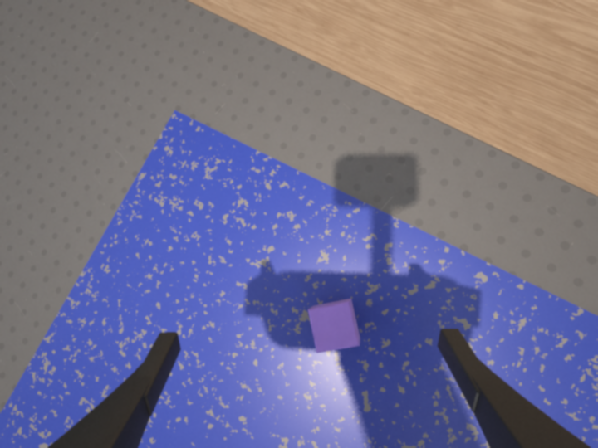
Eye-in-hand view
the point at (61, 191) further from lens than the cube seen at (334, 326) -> yep
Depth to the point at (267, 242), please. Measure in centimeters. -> 28.6cm
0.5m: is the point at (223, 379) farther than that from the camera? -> nope
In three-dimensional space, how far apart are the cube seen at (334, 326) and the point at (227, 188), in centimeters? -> 15.3cm
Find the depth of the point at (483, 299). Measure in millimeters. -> 248mm
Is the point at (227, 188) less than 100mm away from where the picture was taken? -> nope
